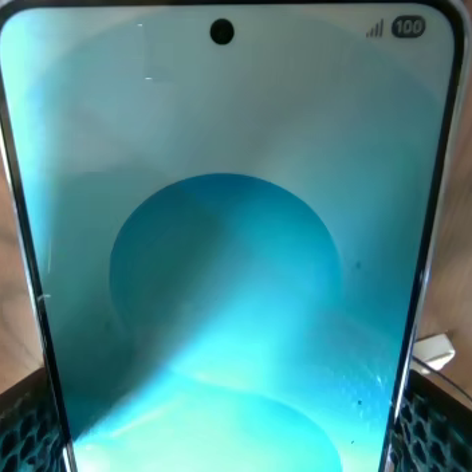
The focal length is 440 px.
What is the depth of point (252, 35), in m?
0.062
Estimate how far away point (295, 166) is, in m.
0.069
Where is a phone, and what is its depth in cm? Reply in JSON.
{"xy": [224, 129], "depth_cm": 6.7}
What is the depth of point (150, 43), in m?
0.062
